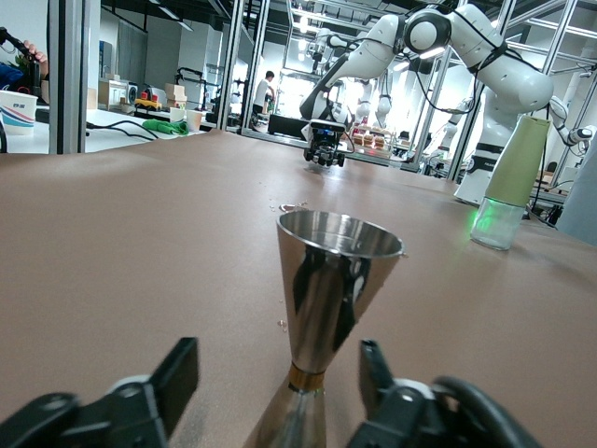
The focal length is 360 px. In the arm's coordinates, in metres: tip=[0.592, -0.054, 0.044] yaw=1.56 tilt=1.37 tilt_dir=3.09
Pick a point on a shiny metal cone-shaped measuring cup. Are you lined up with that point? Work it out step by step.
Shiny metal cone-shaped measuring cup: pixel (339, 259)
Where the gripper would land if it went straight down: (272, 398)
Offset right in the picture: about 0.011 m
Offset up in the picture: about -0.029 m, ignoring height (the point only appears above the landing spot because of the viewpoint)
Picture right, in the arm's axes = (cos(yaw), sin(yaw)) = (cos(1.56), sin(1.56)) = (0.011, 1.000)
Picture up, in the arm's axes = (-sin(yaw), cos(yaw)) = (-1.000, 0.011)
Move = offset right * picture right + offset up * picture up = 0.011 * (0.011, 1.000) + (-0.029) * (-1.000, 0.011) = (0.029, 0.011) m
New position = tip + move = (0.592, -0.054) + (0.029, 0.011) = (0.621, -0.043) m
Length of the move = sqrt(0.029^2 + 0.011^2) = 0.031 m
Lined up (within 0.02 m)? 0.031 >= 0.02, so no
